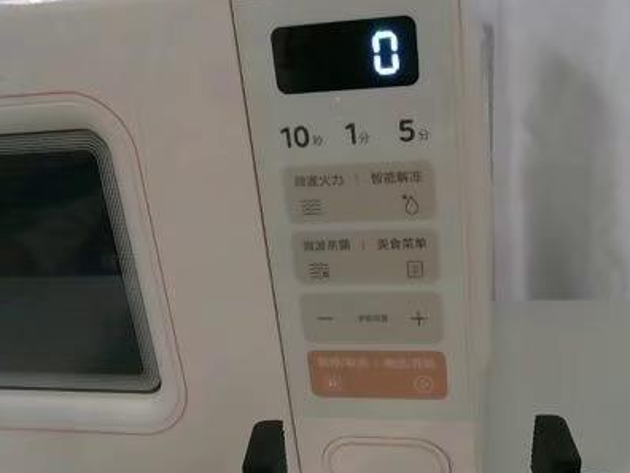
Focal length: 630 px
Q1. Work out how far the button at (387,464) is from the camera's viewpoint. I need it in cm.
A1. 27.6 centimetres

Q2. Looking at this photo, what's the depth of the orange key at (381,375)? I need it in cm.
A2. 26.1 centimetres

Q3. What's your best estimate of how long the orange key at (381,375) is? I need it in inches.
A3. 2.3 inches

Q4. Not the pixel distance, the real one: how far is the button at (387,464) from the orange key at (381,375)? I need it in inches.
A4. 1.8 inches

